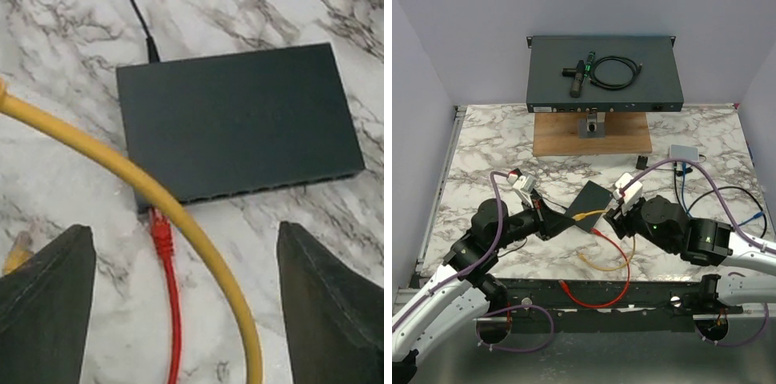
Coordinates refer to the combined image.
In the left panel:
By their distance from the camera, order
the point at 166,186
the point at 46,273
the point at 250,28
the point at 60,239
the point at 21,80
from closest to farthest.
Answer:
the point at 46,273 < the point at 60,239 < the point at 166,186 < the point at 21,80 < the point at 250,28

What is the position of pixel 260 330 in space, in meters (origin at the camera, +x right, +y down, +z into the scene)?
(0.045, 0.091, 0.386)

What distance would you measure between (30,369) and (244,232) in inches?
12.32

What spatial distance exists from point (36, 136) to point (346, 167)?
21.5cm

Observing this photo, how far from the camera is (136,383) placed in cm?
37.0

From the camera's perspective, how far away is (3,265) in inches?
14.96

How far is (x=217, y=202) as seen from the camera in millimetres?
405

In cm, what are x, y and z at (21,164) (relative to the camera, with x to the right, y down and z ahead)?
(-11.6, -1.9, 39.9)

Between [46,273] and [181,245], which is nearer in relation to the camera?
[46,273]

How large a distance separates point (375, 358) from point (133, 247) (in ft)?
1.091

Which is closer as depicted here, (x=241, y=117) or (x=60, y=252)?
(x=60, y=252)

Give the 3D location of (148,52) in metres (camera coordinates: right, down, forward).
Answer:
(-0.031, -0.101, 0.417)

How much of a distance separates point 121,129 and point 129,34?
0.076 meters

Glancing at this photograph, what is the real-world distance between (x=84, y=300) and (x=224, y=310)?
26.2 cm

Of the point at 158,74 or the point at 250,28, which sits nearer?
the point at 158,74

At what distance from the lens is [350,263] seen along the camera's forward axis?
0.404 meters

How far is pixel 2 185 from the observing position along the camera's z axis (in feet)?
1.292

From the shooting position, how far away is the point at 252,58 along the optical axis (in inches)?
16.10

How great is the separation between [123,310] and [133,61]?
0.180 m

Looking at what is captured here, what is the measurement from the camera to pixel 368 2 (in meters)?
0.462

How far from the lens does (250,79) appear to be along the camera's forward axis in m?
0.405

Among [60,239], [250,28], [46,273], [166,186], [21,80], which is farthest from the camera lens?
[250,28]

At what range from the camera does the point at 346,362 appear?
0.075 meters
